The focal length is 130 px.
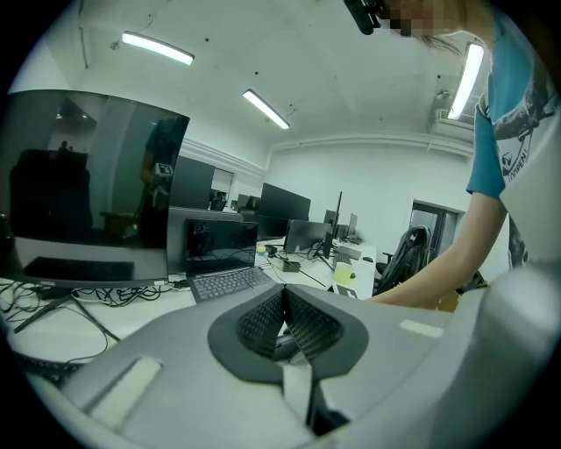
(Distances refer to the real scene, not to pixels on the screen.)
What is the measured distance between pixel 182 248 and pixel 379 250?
114.45 inches

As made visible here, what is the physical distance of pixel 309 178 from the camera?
3.130 m

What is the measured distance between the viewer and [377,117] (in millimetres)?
1992

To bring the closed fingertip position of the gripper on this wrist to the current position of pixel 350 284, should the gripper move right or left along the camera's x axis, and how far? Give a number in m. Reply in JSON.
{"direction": "right", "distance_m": 0.355}

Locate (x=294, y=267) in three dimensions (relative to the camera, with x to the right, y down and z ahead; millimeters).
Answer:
(60, 235, 660)

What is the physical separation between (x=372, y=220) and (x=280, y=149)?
3135 mm

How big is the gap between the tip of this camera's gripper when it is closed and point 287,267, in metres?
0.580

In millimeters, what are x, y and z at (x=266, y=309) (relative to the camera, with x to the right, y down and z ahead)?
(-11, 59, 79)

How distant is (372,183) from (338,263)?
2443mm

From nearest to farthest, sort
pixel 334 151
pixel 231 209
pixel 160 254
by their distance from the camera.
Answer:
pixel 160 254, pixel 334 151, pixel 231 209

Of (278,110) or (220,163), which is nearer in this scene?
(278,110)

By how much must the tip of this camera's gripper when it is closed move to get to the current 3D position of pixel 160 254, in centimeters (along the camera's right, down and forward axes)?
(-26.2, 1.6, 10.5)

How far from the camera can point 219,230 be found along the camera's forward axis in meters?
0.479

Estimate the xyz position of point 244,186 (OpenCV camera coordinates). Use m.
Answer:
(-1.129, -1.040, 3.753)

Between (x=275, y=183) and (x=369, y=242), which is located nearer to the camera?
(x=369, y=242)

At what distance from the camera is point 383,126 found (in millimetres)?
2059

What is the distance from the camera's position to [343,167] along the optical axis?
105.38 inches

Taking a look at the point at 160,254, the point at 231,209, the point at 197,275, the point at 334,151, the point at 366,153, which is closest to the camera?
the point at 160,254

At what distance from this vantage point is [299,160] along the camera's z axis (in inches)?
130.31

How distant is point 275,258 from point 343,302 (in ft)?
2.390

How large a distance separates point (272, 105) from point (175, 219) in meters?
3.325

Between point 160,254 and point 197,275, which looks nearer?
point 160,254

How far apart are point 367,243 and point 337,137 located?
7.716 feet

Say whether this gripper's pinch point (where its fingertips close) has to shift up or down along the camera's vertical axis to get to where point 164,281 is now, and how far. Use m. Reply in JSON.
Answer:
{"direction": "down", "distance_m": 0.085}

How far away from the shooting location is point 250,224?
0.579m

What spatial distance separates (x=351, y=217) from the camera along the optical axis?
201.6cm

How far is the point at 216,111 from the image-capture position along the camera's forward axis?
2.311 meters
